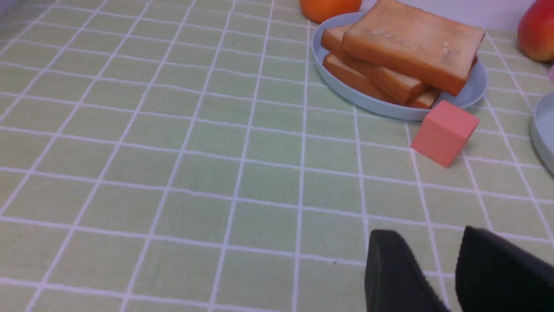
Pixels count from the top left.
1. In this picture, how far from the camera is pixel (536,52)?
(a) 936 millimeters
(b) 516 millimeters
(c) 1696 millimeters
(b) 516 millimeters
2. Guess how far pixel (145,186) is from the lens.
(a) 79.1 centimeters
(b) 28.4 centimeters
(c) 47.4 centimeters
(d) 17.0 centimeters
(b) 28.4 centimeters
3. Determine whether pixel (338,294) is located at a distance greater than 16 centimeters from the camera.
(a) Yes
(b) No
(a) Yes
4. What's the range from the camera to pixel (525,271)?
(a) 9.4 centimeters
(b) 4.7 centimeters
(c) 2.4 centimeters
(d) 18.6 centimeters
(a) 9.4 centimeters
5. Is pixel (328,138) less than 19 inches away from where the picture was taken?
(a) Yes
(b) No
(a) Yes
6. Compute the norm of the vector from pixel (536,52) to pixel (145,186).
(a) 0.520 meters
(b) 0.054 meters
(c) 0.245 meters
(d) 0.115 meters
(a) 0.520 meters
